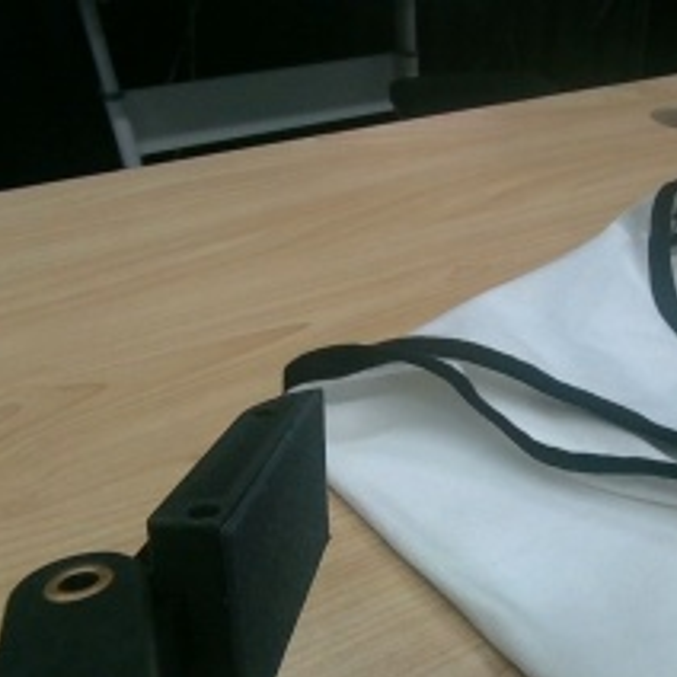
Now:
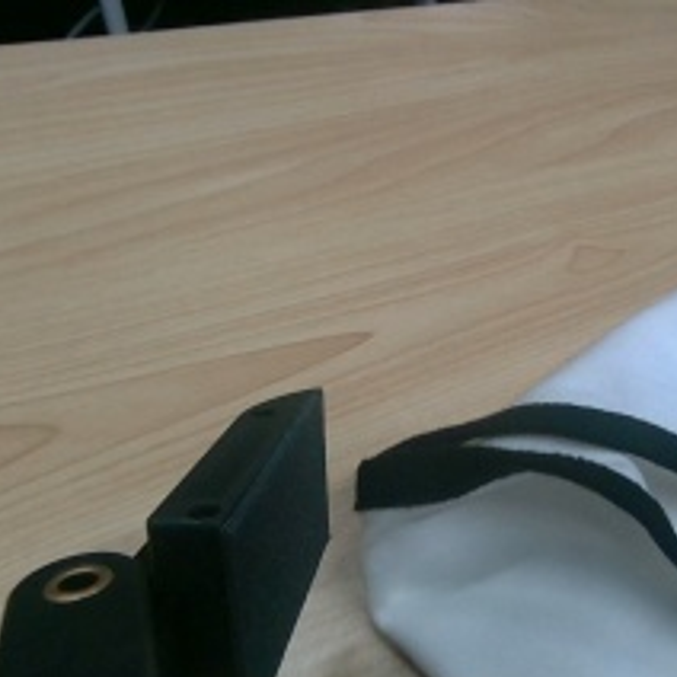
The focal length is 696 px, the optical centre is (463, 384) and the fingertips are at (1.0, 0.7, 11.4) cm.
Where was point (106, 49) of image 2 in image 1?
[132, 177]
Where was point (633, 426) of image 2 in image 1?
[458, 340]
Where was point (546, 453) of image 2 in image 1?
[405, 354]
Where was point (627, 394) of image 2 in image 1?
[465, 332]
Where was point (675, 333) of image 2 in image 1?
[505, 301]
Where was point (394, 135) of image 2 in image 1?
[334, 211]
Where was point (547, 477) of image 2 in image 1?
[406, 364]
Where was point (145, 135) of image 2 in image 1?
[159, 226]
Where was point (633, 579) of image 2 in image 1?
[464, 429]
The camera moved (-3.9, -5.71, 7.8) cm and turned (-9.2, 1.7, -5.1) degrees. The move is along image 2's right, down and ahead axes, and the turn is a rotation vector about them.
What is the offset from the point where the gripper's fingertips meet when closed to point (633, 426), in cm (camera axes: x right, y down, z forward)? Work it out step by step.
Match in image 1: (458, 340)
Lens distortion: small
Corrected for the turn = (458, 340) rotated by (9.2, -1.7, 5.1) degrees = (446, 225)
Parallax in y = 225 - 426 = -201 px
Pixels from centre = 225 - 384 = -159 px
Depth = (focal length × move down - pixels from centre × move ahead) / parallax = (696 × (-5.71) - (-159) × 7.8) / (-201) = (-3974.16 - (-1240.2)) / (-201) = -2733.96 / (-201) = 13.6 cm
Right of the camera = (x - centre x) × depth / focal length = (633 - 463) × 13.6 / 696 = 3.3 cm
Down from the camera = (y - centre y) × depth / focal length = (426 - 384) × 13.6 / 696 = 0.8 cm
Offset = (right, down, depth) - fingertips = (3.3, 0.8, 13.6) - (1.0, 0.7, 11.4) = (2.3, 0.1, 2.2) cm
Between the fingers? no
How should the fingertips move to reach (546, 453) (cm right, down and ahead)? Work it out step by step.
Match in image 1: (405, 354)
Lens distortion: small
Corrected for the turn = (405, 354) rotated by (9.2, -1.7, 5.1) degrees = (391, 234)
Parallax in y = 234 - 453 = -219 px
Pixels from centre = 234 - 384 = -150 px
Depth = (focal length × move down - pixels from centre × move ahead) / parallax = (696 × (-5.71) - (-150) × 7.8) / (-219) = (-3974.16 - (-1170)) / (-219) = -2804.16 / (-219) = 12.8 cm
Right of the camera = (x - centre x) × depth / focal length = (546 - 463) × 12.8 / 696 = 1.5 cm
Down from the camera = (y - centre y) × depth / focal length = (453 - 384) × 12.8 / 696 = 1.3 cm
Offset = (right, down, depth) - fingertips = (1.5, 1.3, 12.8) - (1.0, 0.7, 11.4) = (0.5, 0.6, 1.4) cm
Between the fingers? maybe
